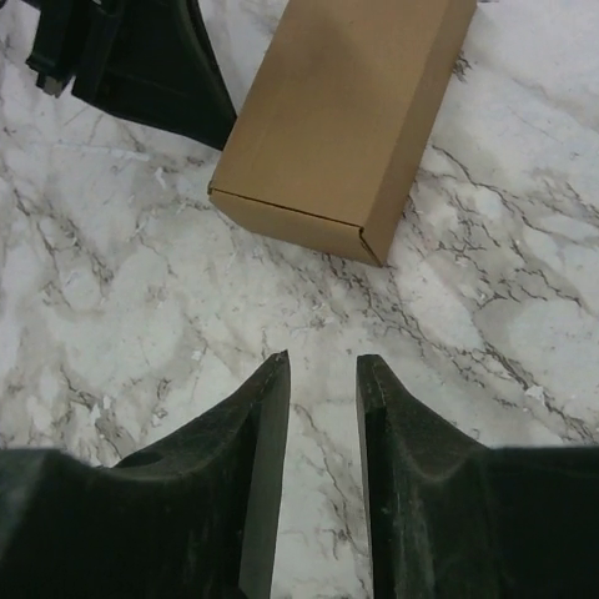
Input: How far ahead along the tool axis is the cardboard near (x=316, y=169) from the TCP, in mm?
Output: about 128mm
Input: is it lined up with the cardboard within 10mm or not
Return a boolean.
Output: false
